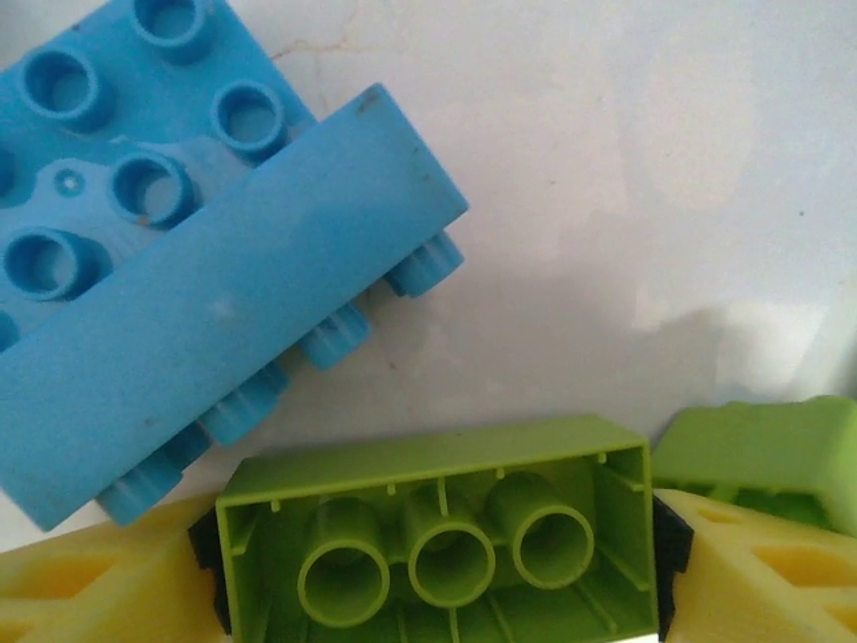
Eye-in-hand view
- Suppose the picture is reflected across a vertical line. Would the lime green brick located at <492, 535> then sit to the right or left of the blue lego located at <194, 231>?
= left
- Which way would a fan aimed from the lime green brick located at <492, 535> at the blue lego located at <194, 231> push the air, left or right as seen by the camera?
= left
